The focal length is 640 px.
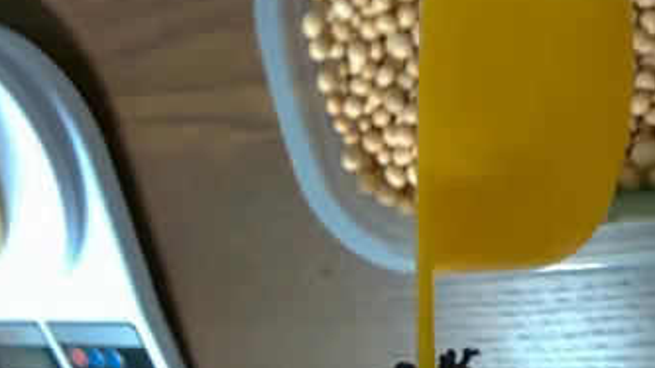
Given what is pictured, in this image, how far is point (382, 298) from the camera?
28.7cm

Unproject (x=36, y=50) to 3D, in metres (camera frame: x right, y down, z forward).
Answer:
(-0.137, -0.063, 0.325)

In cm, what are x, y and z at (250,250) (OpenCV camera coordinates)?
(-3.6, 3.2, 31.5)

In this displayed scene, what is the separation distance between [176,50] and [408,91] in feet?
0.474

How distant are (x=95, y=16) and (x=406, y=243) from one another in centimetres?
20.4

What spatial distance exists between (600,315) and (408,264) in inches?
4.03

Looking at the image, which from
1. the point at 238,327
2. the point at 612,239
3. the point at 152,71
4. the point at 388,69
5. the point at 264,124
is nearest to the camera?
the point at 612,239

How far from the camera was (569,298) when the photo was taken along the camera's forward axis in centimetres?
24.5

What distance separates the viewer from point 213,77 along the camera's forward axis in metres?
0.294

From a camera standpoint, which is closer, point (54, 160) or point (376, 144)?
point (376, 144)

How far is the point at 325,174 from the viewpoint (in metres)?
0.199

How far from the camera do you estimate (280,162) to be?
291 millimetres

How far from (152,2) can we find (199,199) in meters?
0.092

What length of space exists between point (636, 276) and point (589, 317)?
0.027 meters

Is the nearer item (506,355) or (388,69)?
(388,69)

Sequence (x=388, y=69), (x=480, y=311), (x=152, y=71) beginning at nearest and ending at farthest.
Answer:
(x=388, y=69)
(x=480, y=311)
(x=152, y=71)

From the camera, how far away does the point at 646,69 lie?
171mm

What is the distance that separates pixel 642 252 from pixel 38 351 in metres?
0.350

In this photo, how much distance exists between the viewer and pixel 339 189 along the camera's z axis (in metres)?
0.200

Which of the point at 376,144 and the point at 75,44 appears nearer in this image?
the point at 376,144

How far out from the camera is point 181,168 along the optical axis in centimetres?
32.0

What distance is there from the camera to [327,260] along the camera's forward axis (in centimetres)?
29.5

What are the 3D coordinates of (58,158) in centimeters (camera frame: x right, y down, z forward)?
(-12.1, -1.1, 31.0)
